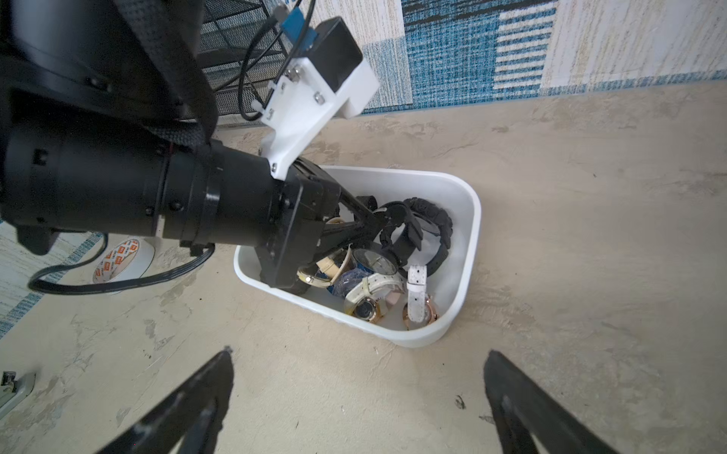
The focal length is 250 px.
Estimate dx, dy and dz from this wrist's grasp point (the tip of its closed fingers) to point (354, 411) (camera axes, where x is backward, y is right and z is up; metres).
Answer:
(-0.128, -0.004, -0.102)

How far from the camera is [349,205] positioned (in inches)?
8.02

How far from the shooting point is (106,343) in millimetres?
354

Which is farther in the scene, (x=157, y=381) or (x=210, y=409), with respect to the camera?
(x=157, y=381)

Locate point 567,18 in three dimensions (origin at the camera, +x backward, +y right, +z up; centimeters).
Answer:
(-35.4, 29.0, 26.8)

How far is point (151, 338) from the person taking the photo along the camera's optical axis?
337 millimetres

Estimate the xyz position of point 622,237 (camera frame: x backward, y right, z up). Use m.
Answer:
(-0.246, 0.254, -0.011)

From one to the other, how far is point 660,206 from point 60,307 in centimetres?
84.4

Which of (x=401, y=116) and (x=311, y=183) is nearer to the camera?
(x=311, y=183)

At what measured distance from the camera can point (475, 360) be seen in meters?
0.220

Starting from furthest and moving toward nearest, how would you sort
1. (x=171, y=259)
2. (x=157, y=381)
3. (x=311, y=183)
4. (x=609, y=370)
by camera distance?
(x=171, y=259) → (x=157, y=381) → (x=609, y=370) → (x=311, y=183)

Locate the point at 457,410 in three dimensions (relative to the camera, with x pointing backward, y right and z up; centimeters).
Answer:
(-20.4, 7.9, -13.9)

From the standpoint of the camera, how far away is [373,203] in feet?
1.082

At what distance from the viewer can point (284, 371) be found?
26.2 centimetres

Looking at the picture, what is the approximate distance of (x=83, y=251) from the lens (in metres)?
0.575

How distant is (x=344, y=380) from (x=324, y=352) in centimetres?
3.4

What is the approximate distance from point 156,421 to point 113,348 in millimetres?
413

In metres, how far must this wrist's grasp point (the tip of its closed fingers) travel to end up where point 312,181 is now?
0.099

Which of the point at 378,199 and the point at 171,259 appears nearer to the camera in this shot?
the point at 378,199

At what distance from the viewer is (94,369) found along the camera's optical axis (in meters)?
0.333

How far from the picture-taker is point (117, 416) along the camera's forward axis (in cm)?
28.4

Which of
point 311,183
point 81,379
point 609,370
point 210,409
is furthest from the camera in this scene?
point 81,379

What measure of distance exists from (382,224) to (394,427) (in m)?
0.158

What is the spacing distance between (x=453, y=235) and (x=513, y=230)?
6.5 cm

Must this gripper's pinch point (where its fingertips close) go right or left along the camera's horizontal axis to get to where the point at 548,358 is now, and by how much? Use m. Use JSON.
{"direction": "right", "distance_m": 0.153}

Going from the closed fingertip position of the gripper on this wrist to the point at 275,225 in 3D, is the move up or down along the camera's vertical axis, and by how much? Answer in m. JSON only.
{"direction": "up", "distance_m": 0.050}

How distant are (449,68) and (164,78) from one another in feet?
1.522
